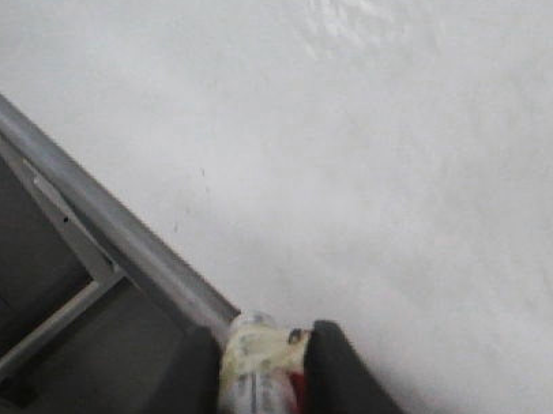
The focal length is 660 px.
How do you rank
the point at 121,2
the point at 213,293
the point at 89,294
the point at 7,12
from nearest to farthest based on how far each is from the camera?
the point at 213,293 < the point at 121,2 < the point at 7,12 < the point at 89,294

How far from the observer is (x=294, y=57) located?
25.0cm

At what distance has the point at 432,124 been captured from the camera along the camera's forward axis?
0.218 m

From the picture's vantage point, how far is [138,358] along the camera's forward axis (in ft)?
4.121

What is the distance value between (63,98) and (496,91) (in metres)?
0.232

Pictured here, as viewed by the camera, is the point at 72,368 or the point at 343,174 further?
the point at 72,368

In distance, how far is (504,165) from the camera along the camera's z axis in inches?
8.07

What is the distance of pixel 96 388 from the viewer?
4.068ft

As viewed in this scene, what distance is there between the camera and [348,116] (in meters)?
0.238

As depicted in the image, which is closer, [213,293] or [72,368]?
[213,293]

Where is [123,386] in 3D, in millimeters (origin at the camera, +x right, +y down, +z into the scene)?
(-282, 329, 1232)

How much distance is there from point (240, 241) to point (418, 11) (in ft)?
0.379

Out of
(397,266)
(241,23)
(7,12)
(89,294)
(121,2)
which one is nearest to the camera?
(397,266)

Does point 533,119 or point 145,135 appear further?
point 145,135

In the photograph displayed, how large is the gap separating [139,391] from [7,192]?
446 mm

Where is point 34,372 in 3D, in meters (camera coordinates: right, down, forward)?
(-0.461, 0.315, 1.275)

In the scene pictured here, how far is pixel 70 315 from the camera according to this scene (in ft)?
4.104

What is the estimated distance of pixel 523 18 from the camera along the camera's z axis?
0.197 m

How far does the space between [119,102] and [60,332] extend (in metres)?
1.048

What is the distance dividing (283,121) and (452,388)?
0.370ft

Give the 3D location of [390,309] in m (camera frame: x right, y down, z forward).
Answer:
(0.040, 0.036, 0.235)

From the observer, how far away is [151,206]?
1.018 feet

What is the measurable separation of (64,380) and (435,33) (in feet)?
3.931
